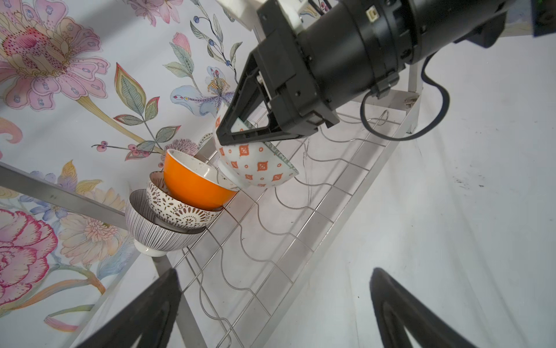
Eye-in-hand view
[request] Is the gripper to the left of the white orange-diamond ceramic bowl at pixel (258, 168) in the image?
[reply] No
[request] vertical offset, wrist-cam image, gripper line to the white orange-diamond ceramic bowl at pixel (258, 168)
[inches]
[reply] 0.1 inches up
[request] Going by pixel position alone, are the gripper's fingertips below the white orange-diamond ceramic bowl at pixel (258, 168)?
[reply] Yes
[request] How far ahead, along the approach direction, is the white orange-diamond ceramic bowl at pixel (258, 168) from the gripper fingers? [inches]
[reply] 4.3 inches
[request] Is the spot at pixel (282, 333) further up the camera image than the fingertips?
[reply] No
